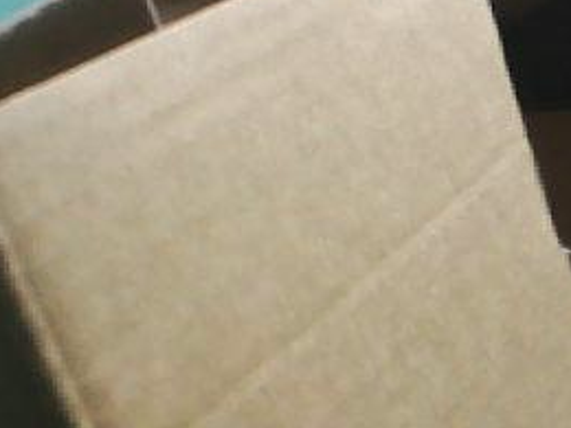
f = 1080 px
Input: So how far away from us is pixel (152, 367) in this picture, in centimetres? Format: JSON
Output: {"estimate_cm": 10.8}
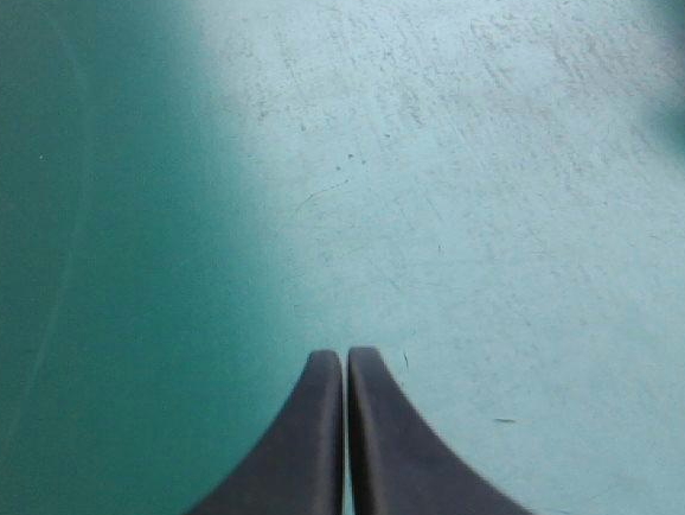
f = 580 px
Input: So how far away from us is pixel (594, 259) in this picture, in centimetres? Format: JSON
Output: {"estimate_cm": 31.1}
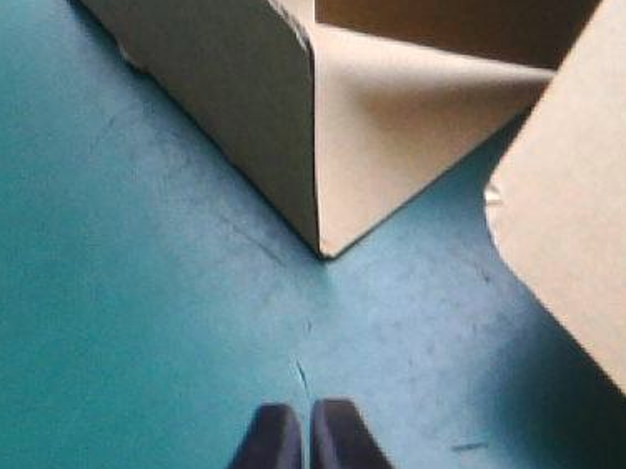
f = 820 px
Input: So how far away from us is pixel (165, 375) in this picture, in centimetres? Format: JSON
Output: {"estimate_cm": 24.9}
